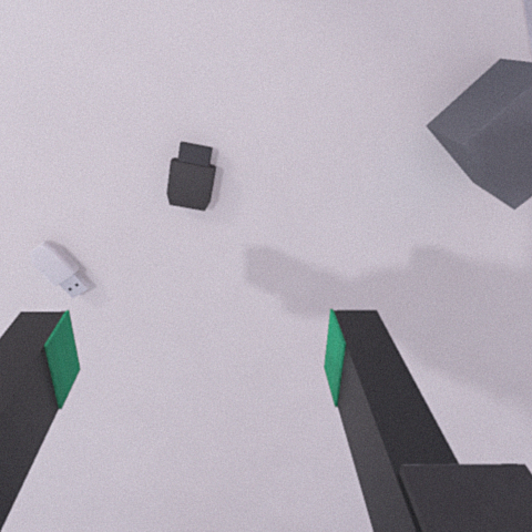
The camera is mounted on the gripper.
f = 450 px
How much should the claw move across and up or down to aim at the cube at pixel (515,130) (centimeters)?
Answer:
Shift it 12.7 cm right and 5.0 cm up.
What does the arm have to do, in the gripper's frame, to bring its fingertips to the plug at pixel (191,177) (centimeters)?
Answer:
Shift 1.2 cm left, 2.0 cm up and 11.1 cm forward.
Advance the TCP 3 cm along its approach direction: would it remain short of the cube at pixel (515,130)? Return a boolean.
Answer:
true
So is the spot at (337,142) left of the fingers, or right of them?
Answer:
Going by the photo, right.
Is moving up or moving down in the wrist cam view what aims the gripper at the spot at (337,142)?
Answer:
That's a move up.
